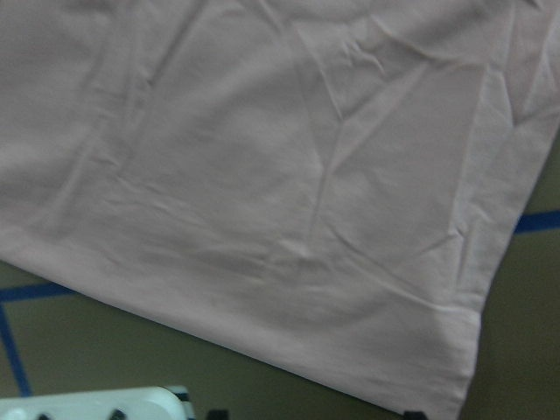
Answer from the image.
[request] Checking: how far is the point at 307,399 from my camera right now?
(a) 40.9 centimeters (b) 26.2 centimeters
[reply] b
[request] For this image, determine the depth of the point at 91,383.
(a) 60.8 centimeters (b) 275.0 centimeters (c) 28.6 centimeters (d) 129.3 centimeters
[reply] c
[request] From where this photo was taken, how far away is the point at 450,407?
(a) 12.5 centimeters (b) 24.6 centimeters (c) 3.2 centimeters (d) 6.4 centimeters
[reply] b
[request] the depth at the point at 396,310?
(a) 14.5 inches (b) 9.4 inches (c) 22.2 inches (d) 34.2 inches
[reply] b
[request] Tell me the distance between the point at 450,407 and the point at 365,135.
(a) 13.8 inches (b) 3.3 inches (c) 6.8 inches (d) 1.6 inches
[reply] c
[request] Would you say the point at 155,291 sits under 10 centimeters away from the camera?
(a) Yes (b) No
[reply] b
